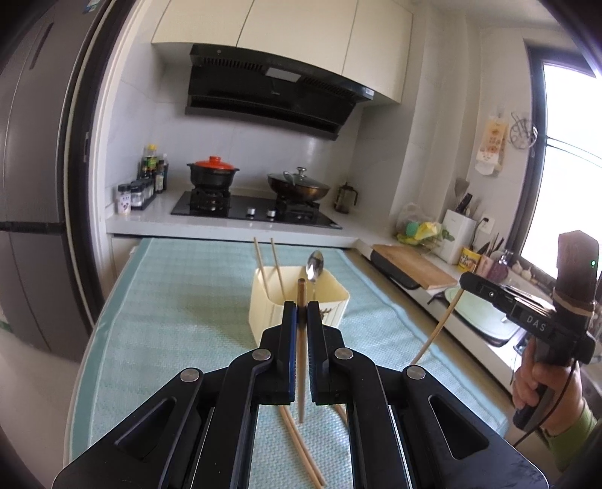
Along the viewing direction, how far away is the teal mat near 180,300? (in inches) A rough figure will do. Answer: 19
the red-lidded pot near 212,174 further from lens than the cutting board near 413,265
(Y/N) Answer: Y
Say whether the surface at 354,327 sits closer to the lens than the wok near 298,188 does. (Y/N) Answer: Y
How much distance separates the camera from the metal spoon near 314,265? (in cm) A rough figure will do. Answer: 49
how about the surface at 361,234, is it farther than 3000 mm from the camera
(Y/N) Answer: N
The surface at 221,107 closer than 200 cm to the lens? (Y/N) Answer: Y
